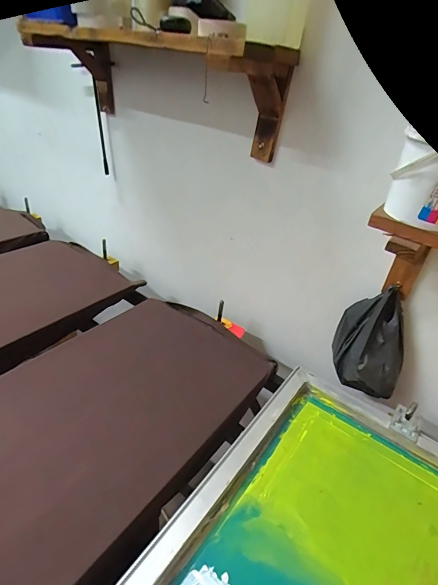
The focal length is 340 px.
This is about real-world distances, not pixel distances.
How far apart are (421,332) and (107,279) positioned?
3.202 ft

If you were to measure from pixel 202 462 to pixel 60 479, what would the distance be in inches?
9.61

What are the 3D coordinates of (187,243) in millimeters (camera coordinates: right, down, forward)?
(-141, -220, 1536)

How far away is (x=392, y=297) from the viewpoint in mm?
687

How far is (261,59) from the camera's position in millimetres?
596

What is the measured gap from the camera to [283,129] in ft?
2.479

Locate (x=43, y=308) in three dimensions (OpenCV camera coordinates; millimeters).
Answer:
(-625, 58, 1226)

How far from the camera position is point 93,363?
755 mm

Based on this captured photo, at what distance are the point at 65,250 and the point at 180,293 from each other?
659 mm

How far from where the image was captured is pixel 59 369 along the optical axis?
72.6 cm

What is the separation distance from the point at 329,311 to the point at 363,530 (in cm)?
50.8

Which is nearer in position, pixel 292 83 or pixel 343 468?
pixel 343 468

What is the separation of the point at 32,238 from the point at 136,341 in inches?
27.72

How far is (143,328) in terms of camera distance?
0.846 meters

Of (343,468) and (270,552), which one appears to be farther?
(343,468)

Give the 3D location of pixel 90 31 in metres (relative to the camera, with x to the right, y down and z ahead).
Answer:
(-0.288, -0.582, 0.768)

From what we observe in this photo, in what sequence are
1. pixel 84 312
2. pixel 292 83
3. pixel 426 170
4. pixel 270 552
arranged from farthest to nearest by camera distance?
1. pixel 84 312
2. pixel 292 83
3. pixel 270 552
4. pixel 426 170

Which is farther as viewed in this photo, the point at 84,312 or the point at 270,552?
the point at 84,312

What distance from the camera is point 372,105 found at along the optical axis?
2.269 feet

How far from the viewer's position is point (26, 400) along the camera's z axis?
662 mm

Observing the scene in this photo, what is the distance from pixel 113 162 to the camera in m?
1.235

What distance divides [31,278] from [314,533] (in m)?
1.073

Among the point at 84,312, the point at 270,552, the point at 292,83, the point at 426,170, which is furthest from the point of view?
the point at 84,312
